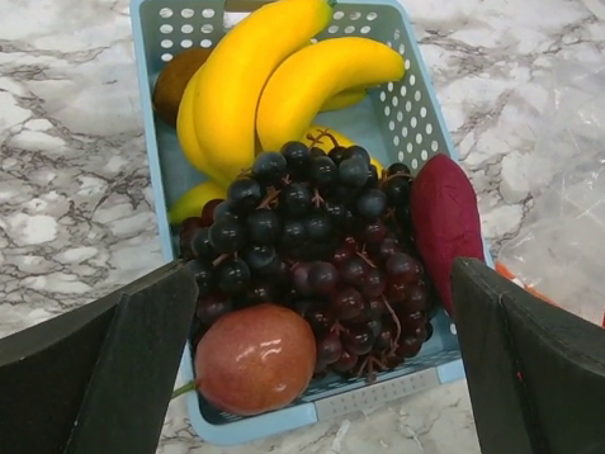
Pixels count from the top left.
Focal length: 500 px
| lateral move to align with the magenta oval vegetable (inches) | right: 2.8 |
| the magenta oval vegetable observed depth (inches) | 12.4 |
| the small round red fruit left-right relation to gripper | left |
